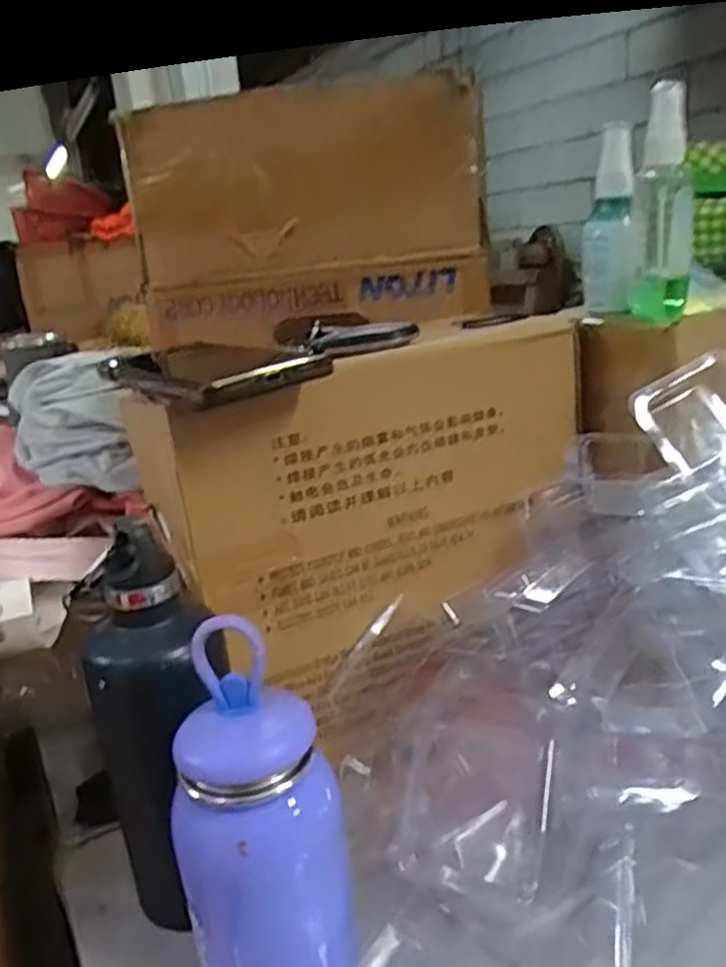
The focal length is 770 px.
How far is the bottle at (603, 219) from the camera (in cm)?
51.9
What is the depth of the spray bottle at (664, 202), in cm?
48.7
